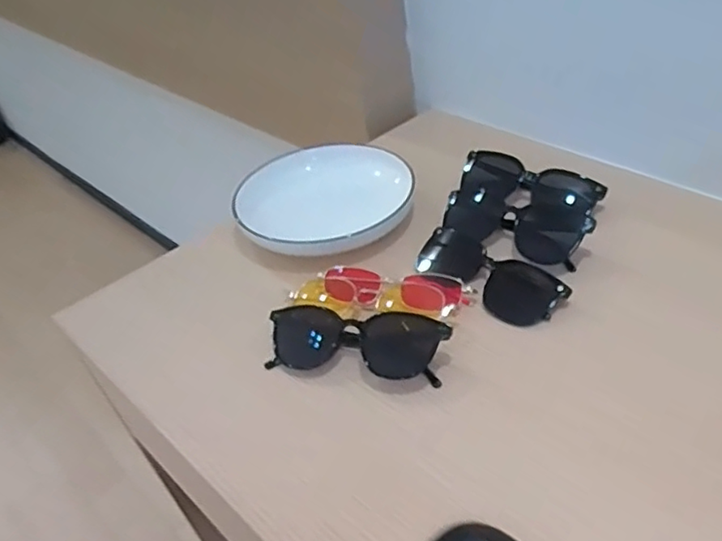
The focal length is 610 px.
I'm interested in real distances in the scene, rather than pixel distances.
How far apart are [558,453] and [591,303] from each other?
0.139 metres

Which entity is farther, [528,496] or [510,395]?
[510,395]

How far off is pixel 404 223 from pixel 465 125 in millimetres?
223

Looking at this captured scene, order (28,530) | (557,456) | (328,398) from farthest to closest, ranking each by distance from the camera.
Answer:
(28,530) → (328,398) → (557,456)

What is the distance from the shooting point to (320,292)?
543 mm

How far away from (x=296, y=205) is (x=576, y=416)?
0.337 m

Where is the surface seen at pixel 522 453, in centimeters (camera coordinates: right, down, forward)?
(10.7, 12.1, 39.2)

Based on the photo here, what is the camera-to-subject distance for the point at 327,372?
18.36 inches

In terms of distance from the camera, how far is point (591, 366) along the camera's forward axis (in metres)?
0.442

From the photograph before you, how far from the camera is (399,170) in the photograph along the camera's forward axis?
0.600 m

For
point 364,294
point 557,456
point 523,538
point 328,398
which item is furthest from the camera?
point 364,294

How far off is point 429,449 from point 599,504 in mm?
114

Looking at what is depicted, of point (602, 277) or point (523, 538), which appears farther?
point (602, 277)

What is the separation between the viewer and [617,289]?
486 millimetres

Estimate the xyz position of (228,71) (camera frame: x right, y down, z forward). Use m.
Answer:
(-0.439, -0.671, 2.132)

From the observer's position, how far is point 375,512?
1.271 ft

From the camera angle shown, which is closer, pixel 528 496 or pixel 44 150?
pixel 528 496

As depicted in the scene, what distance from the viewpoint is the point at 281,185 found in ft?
2.025

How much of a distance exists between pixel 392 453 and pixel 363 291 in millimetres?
142

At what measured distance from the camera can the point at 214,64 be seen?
2101mm

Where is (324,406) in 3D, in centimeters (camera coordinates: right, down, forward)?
(-2.5, 9.9, 45.1)

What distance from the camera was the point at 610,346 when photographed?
452mm

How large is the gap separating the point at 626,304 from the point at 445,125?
14.12 inches
